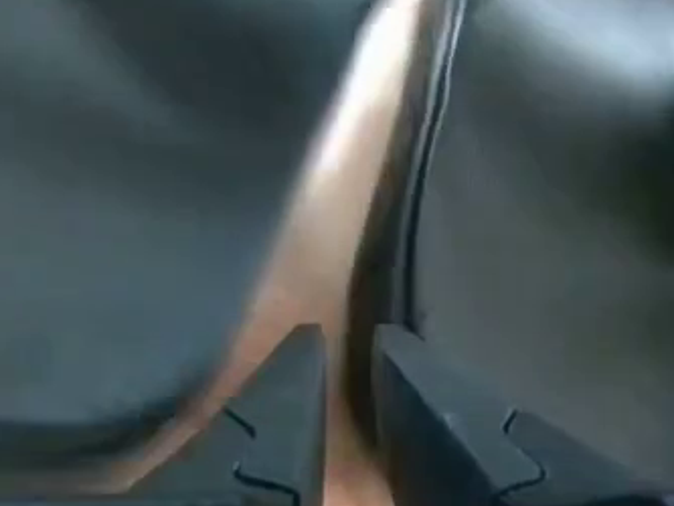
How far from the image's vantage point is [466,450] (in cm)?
7.0

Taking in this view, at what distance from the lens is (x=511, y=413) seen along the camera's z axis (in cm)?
7.6

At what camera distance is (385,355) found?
0.324ft

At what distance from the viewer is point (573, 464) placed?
65 millimetres

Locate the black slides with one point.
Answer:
(5, 183)

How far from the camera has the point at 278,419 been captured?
0.072 m

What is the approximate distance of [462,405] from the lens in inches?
3.09
